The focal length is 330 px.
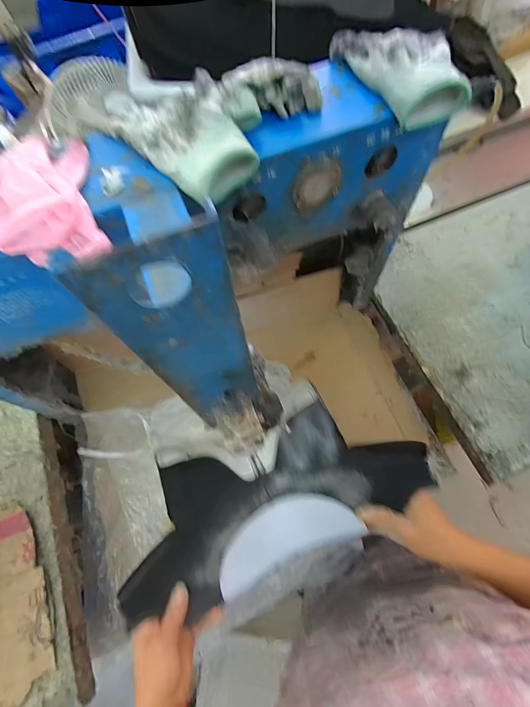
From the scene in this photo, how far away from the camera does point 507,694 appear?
0.583 feet

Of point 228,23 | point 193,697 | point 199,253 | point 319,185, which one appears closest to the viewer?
point 199,253

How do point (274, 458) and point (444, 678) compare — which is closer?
point (444, 678)

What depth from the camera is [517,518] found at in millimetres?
1134

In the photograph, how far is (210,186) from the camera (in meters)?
0.303

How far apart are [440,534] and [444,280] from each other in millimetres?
517

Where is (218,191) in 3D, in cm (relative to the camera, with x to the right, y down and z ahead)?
(-4.4, -15.3, 31.4)

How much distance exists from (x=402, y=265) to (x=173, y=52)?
53.1 centimetres

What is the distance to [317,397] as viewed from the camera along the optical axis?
1.389 feet

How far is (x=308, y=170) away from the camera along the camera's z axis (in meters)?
0.354

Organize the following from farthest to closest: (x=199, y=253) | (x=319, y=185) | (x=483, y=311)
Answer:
(x=483, y=311) > (x=319, y=185) > (x=199, y=253)

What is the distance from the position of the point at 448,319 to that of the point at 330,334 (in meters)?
0.234

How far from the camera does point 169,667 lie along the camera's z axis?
0.330 m

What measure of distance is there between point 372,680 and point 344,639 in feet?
0.348

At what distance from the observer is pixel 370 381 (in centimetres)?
69.1

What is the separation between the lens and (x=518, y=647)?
0.682 feet

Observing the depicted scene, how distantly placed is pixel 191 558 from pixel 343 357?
47.6 centimetres

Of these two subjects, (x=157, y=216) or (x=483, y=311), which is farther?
(x=483, y=311)

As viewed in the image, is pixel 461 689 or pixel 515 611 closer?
pixel 461 689

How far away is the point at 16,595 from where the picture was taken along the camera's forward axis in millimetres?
497

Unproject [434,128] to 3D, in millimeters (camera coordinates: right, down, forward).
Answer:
(191, -252, 373)

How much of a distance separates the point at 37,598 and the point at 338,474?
480 millimetres

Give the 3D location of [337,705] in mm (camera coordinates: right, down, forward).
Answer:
(53, 258, 244)
